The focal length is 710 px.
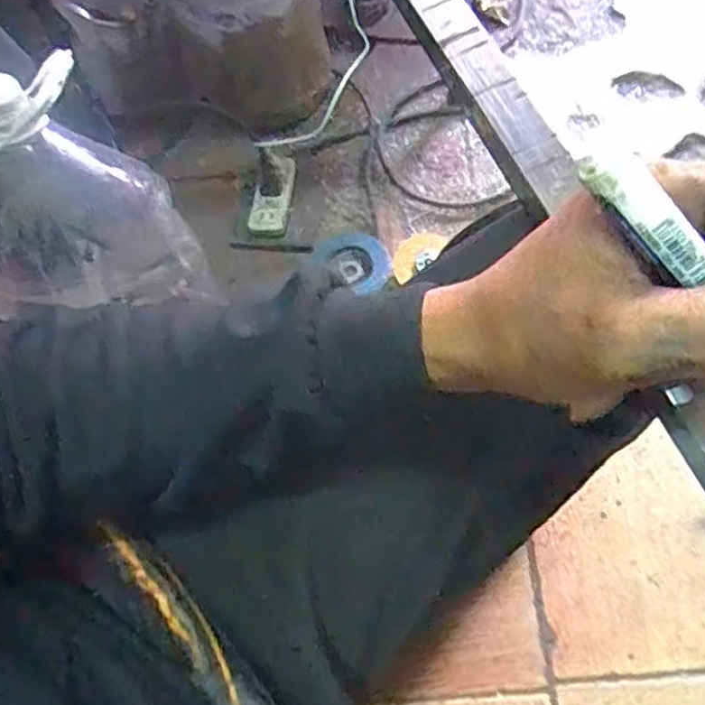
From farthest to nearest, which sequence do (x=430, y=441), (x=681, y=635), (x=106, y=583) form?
(x=681, y=635)
(x=106, y=583)
(x=430, y=441)

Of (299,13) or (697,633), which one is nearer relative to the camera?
(697,633)

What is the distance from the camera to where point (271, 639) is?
0.332 m

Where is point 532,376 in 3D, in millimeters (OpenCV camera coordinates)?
(56, 7, 219)

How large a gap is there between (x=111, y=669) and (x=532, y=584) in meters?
0.459

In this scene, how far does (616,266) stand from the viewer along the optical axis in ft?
0.662

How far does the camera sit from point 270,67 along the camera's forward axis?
824 mm

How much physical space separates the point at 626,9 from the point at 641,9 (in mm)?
33

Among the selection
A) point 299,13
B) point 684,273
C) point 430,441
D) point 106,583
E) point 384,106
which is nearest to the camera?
point 684,273

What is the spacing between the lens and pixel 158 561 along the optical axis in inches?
13.76

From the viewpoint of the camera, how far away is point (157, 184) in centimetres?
56.2

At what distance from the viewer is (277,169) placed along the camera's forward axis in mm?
865

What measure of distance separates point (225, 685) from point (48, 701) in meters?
0.072

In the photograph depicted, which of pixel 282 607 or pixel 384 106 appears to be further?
pixel 384 106

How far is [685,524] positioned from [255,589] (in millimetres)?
523

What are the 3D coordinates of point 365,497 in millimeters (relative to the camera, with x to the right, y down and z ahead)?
(6, 65, 327)

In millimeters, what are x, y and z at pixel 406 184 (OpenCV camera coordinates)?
(69, -213, 876)

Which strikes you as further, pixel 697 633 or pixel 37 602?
pixel 697 633

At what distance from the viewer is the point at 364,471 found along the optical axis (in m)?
0.325

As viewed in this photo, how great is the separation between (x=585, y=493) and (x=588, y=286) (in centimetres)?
55.0

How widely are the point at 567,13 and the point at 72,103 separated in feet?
2.390

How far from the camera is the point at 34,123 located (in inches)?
18.51

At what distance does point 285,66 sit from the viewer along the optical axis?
0.835 metres
